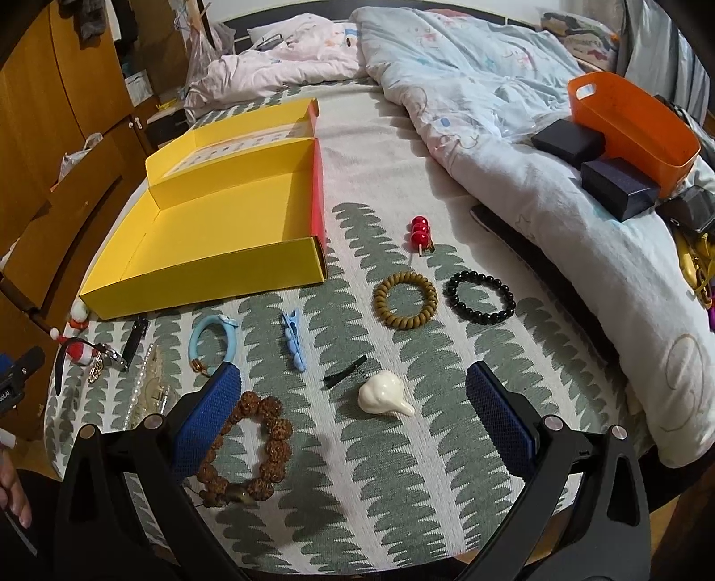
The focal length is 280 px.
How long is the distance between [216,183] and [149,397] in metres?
0.355

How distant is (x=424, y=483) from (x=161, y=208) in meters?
0.569

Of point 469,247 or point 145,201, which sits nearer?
point 469,247

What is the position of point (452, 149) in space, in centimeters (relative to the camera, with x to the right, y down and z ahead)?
(14.4, -20.0, 34.8)

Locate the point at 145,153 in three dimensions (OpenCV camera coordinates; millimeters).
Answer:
(-1320, -850, 1243)

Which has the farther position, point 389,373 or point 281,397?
point 281,397

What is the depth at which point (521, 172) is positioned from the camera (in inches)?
9.89

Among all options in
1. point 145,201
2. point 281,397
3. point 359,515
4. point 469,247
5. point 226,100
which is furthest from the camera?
point 226,100

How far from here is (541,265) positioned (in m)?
0.278

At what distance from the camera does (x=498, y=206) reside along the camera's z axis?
0.285 metres

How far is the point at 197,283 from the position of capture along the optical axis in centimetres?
23.9

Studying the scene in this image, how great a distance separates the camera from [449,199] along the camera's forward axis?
1.142 ft

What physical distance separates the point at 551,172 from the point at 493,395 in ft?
0.889

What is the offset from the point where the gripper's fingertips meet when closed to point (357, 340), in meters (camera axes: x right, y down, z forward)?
(0.003, 0.008, 0.103)

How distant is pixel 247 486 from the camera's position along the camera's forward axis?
0.166 metres

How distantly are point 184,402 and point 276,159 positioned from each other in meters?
0.408

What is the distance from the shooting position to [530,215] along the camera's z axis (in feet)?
0.784

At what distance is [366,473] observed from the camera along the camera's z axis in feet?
0.553

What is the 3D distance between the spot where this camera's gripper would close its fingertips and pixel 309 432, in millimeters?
105

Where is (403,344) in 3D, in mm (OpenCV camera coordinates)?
(42, 48, 225)

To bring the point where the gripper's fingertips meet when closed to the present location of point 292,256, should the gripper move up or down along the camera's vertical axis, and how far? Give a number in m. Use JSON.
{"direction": "up", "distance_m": 0.062}

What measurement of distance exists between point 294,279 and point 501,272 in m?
0.218

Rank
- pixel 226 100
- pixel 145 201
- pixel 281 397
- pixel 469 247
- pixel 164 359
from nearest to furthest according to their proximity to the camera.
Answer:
1. pixel 281 397
2. pixel 164 359
3. pixel 469 247
4. pixel 145 201
5. pixel 226 100

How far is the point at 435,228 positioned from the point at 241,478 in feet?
1.072

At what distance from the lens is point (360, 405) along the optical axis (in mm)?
186

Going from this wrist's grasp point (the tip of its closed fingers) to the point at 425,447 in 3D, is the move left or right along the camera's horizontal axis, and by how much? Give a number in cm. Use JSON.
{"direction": "right", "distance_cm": 5.2}

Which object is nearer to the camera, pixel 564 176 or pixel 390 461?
pixel 390 461
